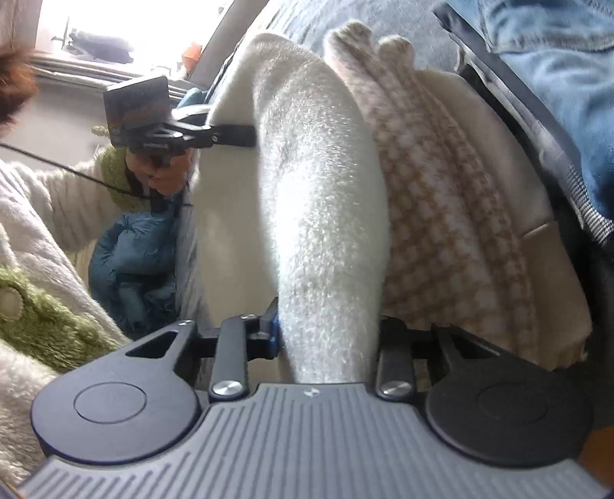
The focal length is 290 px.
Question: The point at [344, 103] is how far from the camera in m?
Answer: Maybe 0.123 meters.

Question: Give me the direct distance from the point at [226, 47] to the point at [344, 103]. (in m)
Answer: About 2.231 meters.

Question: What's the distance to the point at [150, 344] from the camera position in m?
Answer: Maybe 0.078 meters.

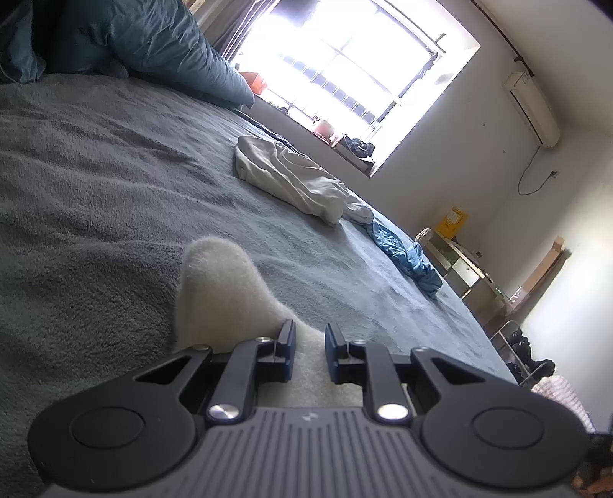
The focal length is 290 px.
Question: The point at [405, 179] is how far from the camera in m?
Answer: Maybe 2.140 meters.

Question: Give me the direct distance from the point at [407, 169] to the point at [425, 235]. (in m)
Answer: About 0.705 meters.

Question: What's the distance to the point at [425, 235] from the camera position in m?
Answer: Maybe 1.692 meters.

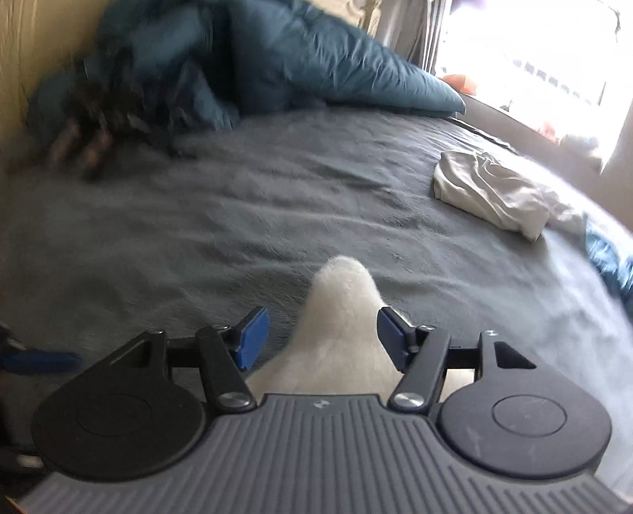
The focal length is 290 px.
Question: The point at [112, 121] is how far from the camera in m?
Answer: Maybe 0.327 meters.

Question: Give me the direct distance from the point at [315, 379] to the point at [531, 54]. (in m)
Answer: About 2.936 meters.

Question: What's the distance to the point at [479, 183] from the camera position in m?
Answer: Maybe 0.516 meters.

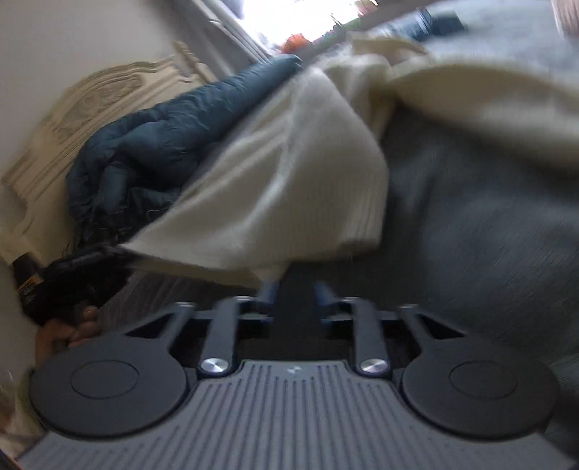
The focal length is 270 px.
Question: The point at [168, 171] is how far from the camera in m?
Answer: Maybe 0.881 meters.

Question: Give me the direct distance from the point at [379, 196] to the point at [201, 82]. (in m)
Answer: About 2.048 meters.

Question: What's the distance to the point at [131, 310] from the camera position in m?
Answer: Maybe 0.389 meters.

